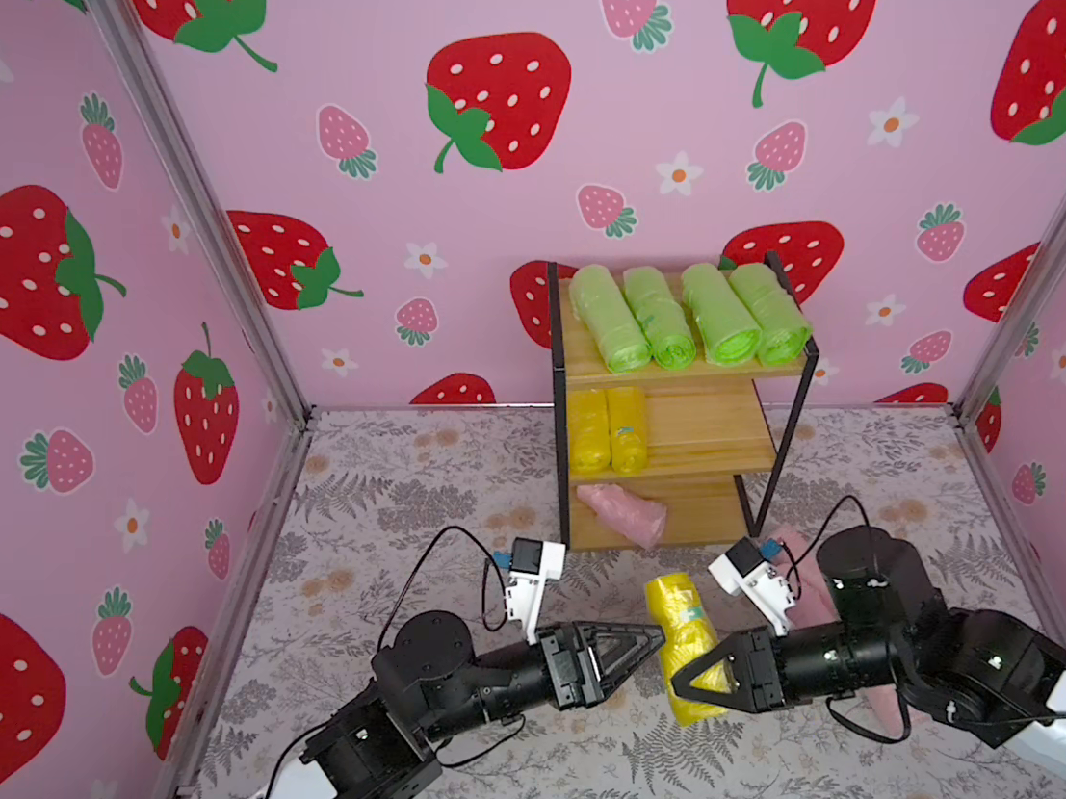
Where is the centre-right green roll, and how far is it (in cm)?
(780, 329), 77.2 cm
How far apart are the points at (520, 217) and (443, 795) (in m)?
0.765
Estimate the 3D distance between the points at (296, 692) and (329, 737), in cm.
42.5
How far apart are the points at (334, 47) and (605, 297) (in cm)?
43.8
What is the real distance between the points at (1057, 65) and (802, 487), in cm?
62.6
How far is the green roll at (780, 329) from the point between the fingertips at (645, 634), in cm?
37.0
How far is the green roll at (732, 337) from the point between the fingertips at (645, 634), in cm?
35.0
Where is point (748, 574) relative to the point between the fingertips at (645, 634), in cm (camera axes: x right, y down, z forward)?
8.9, -5.7, -1.7
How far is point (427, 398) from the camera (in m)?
1.256
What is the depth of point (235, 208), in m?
0.981
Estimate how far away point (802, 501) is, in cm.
111.3
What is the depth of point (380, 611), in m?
0.991
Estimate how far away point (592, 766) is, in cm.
85.5
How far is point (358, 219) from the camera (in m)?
0.990
